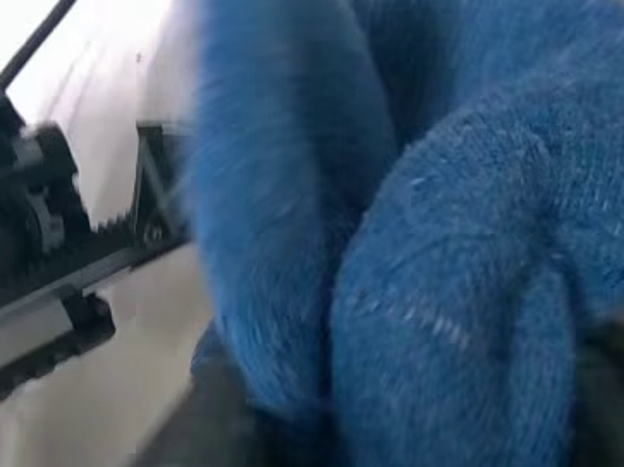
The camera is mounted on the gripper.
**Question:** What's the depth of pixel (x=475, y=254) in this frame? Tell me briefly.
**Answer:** The camera sees pixel (x=475, y=254) at a depth of 67 mm.

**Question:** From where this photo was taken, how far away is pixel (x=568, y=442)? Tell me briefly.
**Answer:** The camera is separated from pixel (x=568, y=442) by 68 mm.

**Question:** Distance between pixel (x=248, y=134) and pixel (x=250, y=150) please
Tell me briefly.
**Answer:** From pixel (x=248, y=134) to pixel (x=250, y=150) it is 2 mm.

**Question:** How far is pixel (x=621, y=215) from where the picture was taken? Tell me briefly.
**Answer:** In camera coordinates, pixel (x=621, y=215) has a depth of 72 mm.

